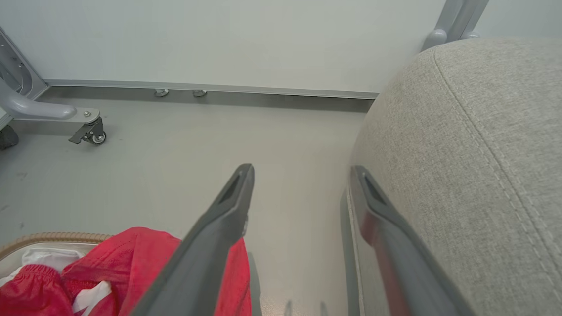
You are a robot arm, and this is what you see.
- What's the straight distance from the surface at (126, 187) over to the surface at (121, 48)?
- around 31.0 centimeters
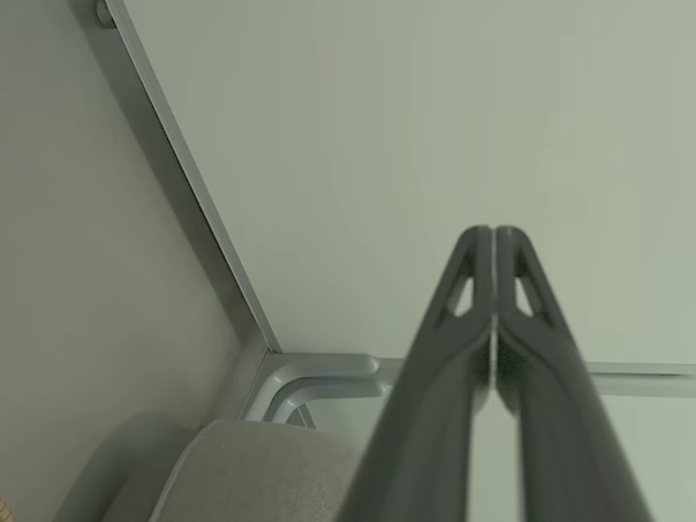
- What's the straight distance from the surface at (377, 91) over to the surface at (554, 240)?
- around 28.6 centimeters
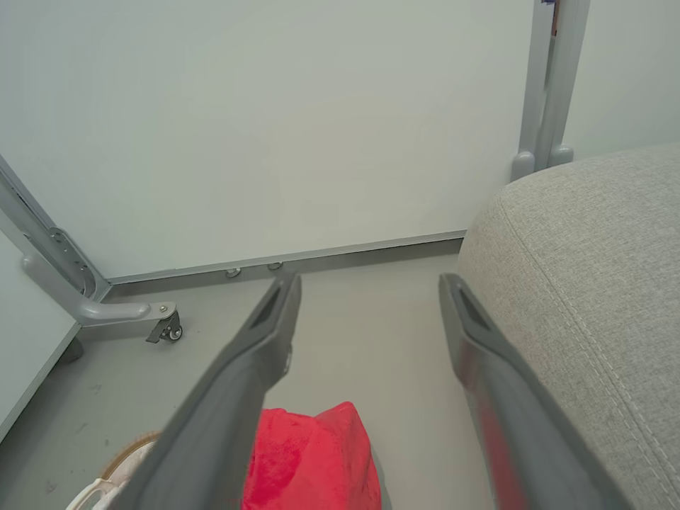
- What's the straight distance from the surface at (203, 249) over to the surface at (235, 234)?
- around 8.9 centimeters
